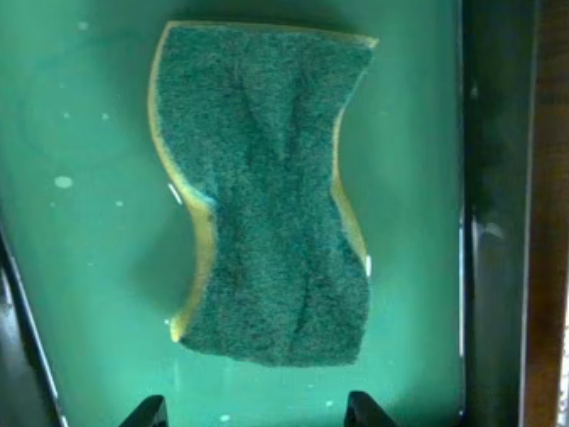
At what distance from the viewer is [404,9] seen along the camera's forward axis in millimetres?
193

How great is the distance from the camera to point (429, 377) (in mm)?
238

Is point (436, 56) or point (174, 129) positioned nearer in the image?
point (174, 129)

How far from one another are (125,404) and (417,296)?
0.131 m

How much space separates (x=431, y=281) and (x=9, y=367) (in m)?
0.165

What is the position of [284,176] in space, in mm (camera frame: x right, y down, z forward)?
(0, -12, 182)

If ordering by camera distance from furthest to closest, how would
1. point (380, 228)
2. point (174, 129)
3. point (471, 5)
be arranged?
1. point (380, 228)
2. point (471, 5)
3. point (174, 129)

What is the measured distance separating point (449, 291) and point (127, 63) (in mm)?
153

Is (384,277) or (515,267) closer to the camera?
(515,267)

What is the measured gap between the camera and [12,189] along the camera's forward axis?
196 mm

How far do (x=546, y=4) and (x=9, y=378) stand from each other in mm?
235

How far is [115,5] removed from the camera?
0.182 metres

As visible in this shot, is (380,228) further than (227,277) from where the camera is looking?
Yes

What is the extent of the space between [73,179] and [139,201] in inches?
0.98

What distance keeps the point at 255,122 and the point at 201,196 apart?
0.031 meters

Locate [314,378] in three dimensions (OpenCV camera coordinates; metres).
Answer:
(0.013, 0.071, 0.234)

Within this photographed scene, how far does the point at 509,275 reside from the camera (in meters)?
0.197

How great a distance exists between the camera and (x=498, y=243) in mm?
200

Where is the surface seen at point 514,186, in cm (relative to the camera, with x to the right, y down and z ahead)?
(7.6, -0.9, 18.6)

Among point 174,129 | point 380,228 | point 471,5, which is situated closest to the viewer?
point 174,129

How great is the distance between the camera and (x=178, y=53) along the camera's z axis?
16.3cm

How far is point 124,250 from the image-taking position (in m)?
0.207

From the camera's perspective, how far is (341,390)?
0.237 metres
